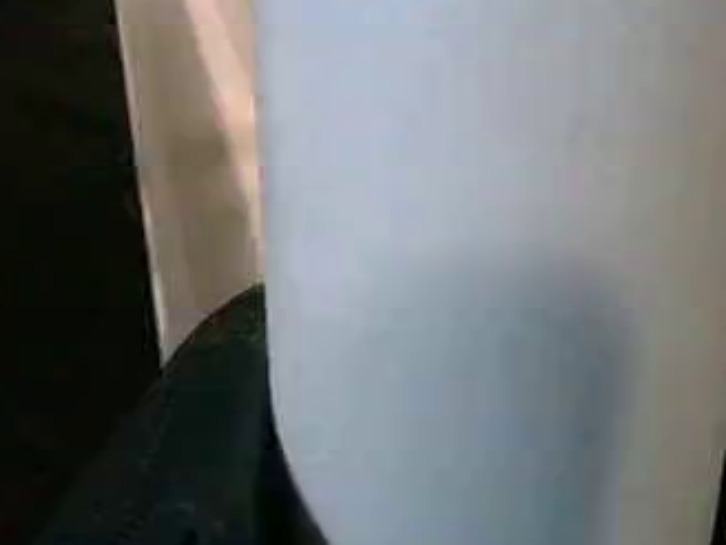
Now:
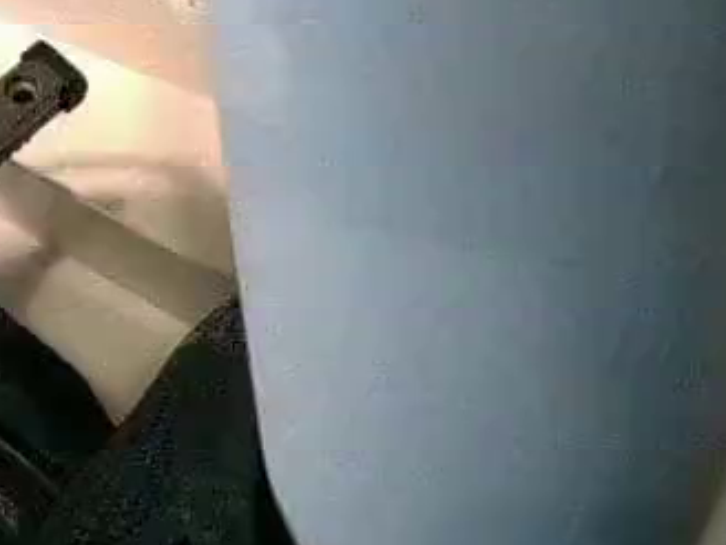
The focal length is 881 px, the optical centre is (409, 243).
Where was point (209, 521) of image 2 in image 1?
on the gripper
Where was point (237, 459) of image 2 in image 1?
on the gripper
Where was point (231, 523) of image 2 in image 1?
on the gripper
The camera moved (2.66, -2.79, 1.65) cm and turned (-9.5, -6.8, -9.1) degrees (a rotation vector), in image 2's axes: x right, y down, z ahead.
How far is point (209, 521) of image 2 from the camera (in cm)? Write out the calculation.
Same point in image 1: it moves with the camera, so can't triangulate
Depth ≈ 6.7 cm
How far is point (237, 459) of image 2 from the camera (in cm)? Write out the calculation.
Same point in image 1: it moves with the camera, so can't triangulate
Depth ≈ 7.2 cm
